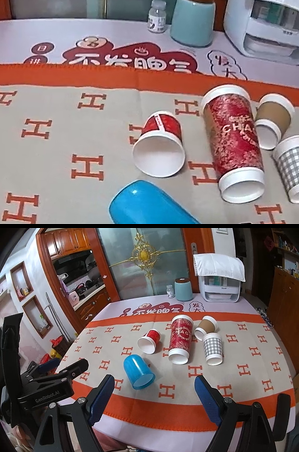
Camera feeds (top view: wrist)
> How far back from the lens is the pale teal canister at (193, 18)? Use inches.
23.1 inches
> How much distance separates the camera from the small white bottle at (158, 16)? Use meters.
0.650 meters
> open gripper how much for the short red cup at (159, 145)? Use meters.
0.061 meters
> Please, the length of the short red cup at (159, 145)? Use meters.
0.091 meters
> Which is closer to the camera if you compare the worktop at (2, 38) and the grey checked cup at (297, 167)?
the grey checked cup
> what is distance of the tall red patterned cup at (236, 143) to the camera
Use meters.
0.330 meters
